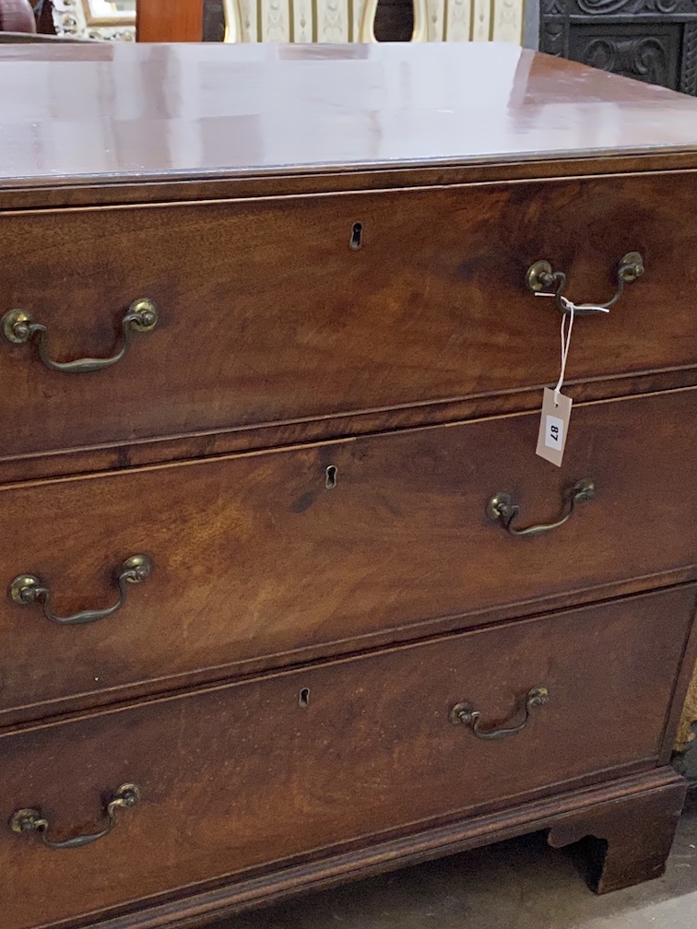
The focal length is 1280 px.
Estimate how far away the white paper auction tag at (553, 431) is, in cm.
108.6
